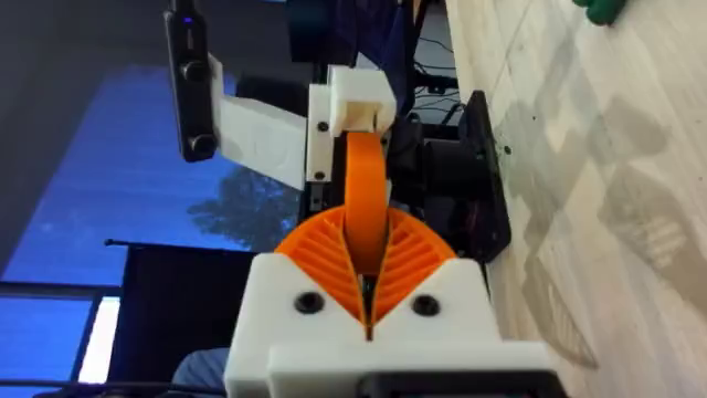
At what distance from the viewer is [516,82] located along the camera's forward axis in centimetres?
40.2

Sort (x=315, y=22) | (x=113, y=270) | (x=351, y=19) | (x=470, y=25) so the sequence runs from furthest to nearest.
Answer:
(x=113, y=270), (x=315, y=22), (x=351, y=19), (x=470, y=25)

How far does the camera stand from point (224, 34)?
2.870m

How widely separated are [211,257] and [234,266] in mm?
97

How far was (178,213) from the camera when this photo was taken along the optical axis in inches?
95.00

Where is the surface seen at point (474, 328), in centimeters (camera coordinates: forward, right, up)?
(13.0, 3.7, -4.4)

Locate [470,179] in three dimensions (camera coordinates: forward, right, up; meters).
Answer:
(0.433, 0.120, 0.015)

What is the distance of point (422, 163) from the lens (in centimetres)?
43.2

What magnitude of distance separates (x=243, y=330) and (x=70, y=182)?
281.0 cm

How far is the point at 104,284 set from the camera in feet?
7.313

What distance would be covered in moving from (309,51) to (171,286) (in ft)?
4.851

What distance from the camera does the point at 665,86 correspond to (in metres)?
0.221

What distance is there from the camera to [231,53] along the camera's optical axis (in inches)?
111.24

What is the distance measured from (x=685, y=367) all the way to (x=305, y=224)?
19.8cm

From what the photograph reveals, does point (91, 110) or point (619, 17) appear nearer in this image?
point (619, 17)

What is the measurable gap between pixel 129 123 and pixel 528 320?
2795 millimetres

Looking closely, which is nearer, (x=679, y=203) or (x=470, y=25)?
(x=679, y=203)

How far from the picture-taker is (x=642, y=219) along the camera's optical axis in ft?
0.757

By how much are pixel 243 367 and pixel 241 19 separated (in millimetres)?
3218

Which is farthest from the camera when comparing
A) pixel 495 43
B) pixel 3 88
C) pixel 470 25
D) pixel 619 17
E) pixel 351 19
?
pixel 3 88

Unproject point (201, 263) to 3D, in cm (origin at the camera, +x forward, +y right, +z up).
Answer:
(154.2, -59.8, -26.9)

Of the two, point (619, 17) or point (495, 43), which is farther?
point (495, 43)

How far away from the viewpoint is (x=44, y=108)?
252.8 centimetres
